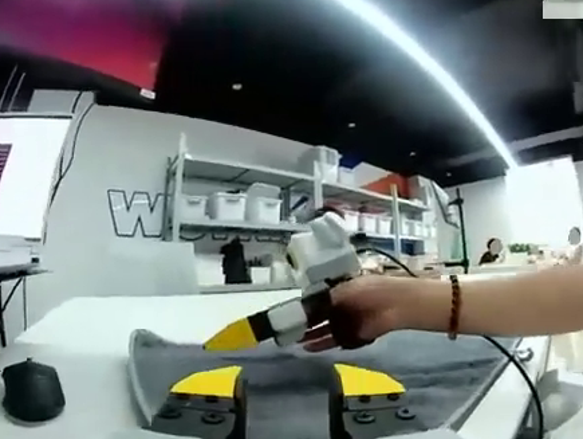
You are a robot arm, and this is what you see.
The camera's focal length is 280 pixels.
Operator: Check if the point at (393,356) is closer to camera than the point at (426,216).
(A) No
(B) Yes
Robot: (B)
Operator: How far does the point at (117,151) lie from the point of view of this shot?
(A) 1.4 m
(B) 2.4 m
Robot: (B)
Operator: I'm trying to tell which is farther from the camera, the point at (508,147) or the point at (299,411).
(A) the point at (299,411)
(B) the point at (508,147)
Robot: (B)
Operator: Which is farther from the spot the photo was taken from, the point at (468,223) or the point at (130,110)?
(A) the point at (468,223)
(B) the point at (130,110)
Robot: (A)
